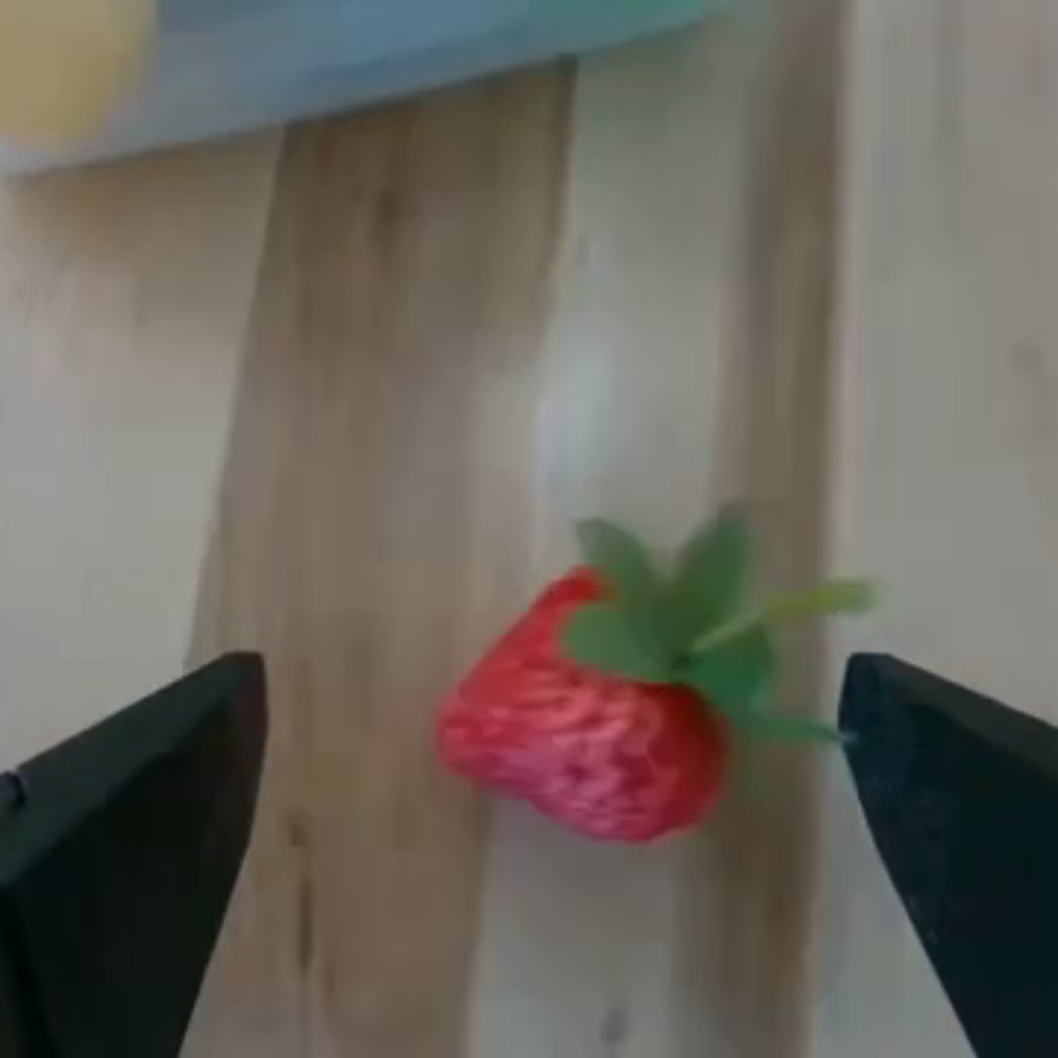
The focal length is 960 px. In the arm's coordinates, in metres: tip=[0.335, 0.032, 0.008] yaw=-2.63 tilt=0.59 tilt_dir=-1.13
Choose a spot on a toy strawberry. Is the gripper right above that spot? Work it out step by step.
Toy strawberry: at (615, 706)
Where the gripper would land: (577, 704)
Error right in the picture ≈ 0.004 m
Error up in the picture ≈ -0.001 m
Picture right, in the arm's axes = (cos(yaw), sin(yaw)) = (cos(-2.63), sin(-2.63)) = (-0.872, -0.490)
Picture up, in the arm's axes = (-sin(yaw), cos(yaw)) = (0.490, -0.872)
Move = error right · picture right + error up · picture up = 0.004 · (-0.872, -0.490) + (-0.001) · (0.490, -0.872) = (-0.004, -0.001) m
Target = tip + move = (0.335, 0.032) + (-0.004, -0.001) = (0.331, 0.031) m
Distance to move = √((-0.004)² + (-0.001)²) = 0.004 m
Lined up (within 0.02 m)? 0.004 < 0.02, so yes
